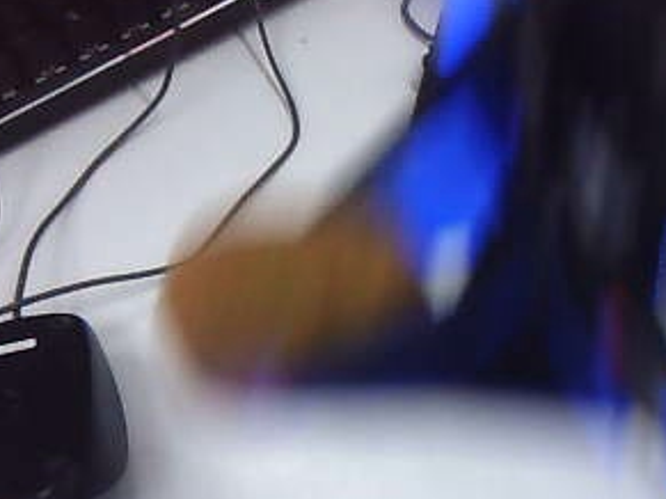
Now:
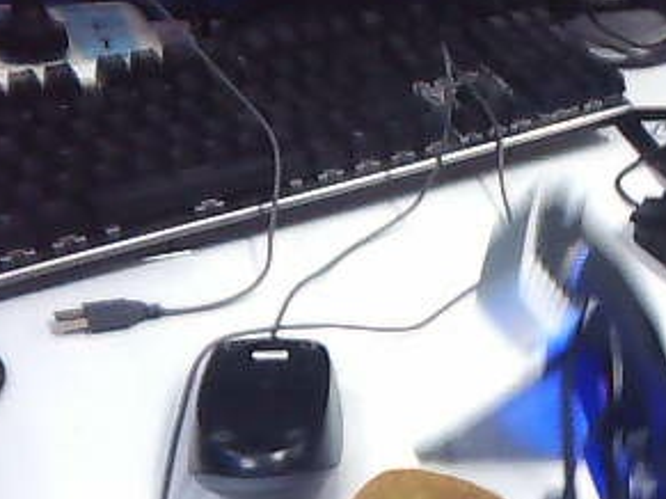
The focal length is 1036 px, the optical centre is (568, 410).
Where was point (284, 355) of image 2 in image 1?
[32, 344]
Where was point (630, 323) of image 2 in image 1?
moved
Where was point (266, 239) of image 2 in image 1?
out of view
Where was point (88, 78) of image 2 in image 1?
out of view
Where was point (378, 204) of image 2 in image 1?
[121, 96]
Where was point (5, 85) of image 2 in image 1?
out of view
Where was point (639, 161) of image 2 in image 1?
out of view
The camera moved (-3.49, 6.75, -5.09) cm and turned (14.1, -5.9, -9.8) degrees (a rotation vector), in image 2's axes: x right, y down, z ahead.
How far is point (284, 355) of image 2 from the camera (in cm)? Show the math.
In image 1: (32, 344)
Lens distortion: small
Without the rotation = (32, 344) rotated by (-14.1, 5.9, 9.8) degrees = (155, 519)
Parallax in y = 519 - 355 = 164 px
Pixels from centre = 519 - 410 = 109 px
Depth = (focal length * move down - pixels from centre * move ahead) / parallax = (1036 * 6.75 - 109 * (-5.09)) / 164 = (6993 - (-554.81)) / 164 = 7547.81 / 164 = 46.0 cm
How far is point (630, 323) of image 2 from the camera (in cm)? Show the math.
In image 1: it moved, so can't triangulate
Estimated depth ~ 32.2 cm
